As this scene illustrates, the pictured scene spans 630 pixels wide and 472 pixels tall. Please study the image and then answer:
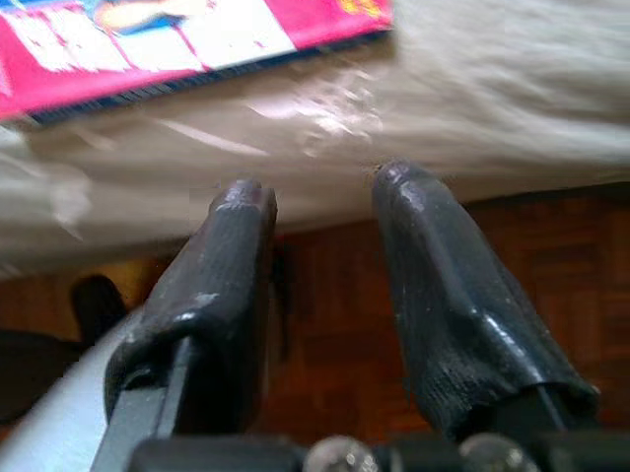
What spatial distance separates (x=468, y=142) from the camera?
22.8 centimetres

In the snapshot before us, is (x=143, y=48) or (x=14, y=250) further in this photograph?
(x=14, y=250)

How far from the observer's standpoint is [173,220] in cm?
24.4

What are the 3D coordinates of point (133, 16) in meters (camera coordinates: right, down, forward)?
(-0.095, -0.115, 0.203)

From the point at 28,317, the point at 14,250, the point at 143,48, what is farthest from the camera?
the point at 28,317

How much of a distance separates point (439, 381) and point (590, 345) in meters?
1.018

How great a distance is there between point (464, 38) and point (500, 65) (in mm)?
25

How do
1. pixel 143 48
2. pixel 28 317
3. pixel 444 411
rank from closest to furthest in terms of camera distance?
pixel 444 411
pixel 143 48
pixel 28 317

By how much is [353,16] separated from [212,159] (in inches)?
4.24

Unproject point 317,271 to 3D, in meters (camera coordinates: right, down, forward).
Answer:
(0.005, 0.074, 0.825)

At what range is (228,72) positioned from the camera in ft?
0.680

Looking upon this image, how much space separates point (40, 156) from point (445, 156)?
0.229 metres

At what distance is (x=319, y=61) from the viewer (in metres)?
0.209

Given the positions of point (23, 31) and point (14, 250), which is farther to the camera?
point (14, 250)

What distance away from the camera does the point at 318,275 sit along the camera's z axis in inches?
32.50

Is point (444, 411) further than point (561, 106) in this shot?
No

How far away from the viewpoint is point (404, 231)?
0.074 metres

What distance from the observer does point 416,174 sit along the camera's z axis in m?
0.084

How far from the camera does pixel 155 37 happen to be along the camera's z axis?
20.4 cm

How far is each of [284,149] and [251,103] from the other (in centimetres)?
3.0

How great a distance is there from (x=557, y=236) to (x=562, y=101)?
29.55 inches

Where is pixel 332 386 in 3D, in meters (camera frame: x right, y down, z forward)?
(0.037, 0.319, 0.837)

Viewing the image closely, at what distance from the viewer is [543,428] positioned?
0.201ft
